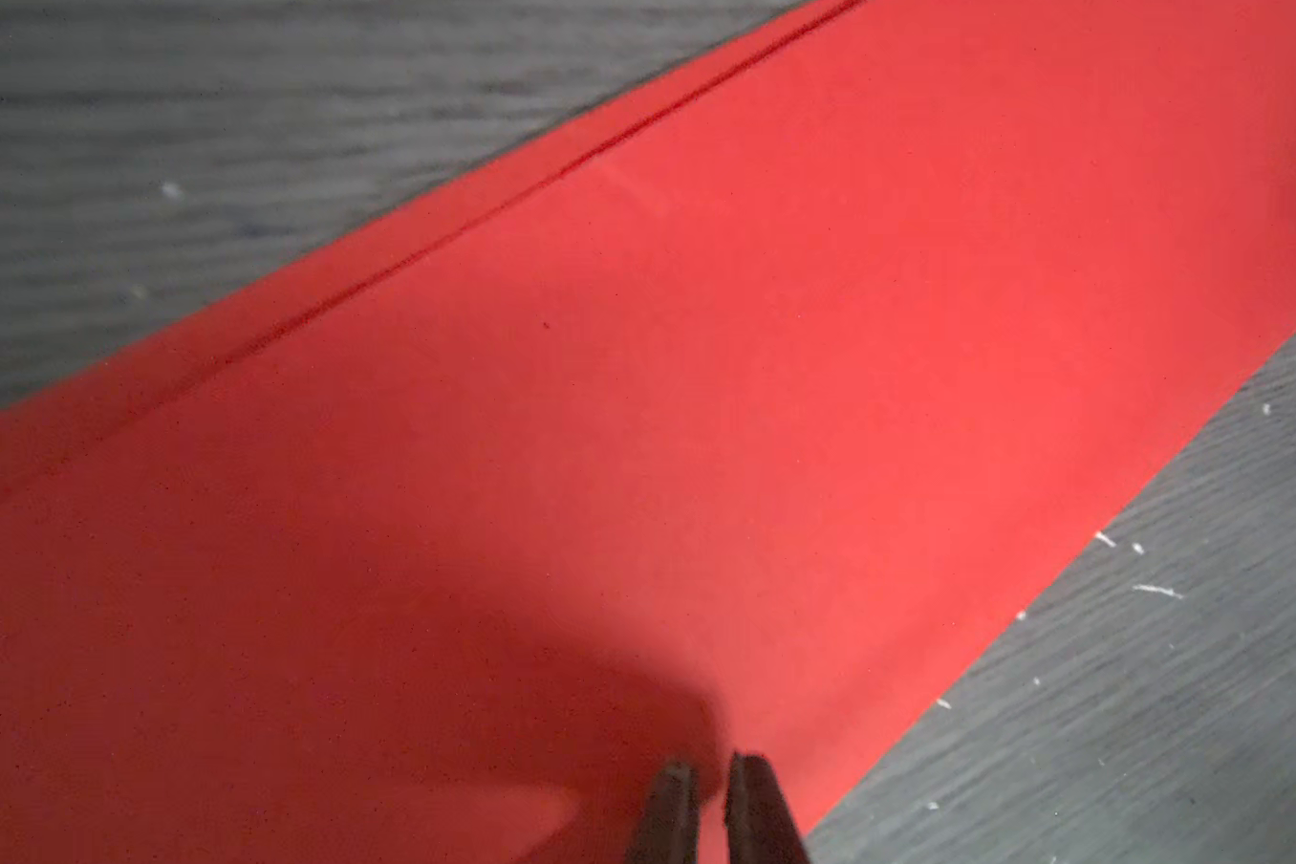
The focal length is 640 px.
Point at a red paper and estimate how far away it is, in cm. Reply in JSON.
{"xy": [248, 664], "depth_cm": 6.7}
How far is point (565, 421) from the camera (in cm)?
7.8
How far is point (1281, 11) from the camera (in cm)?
12.4
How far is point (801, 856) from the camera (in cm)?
7.3
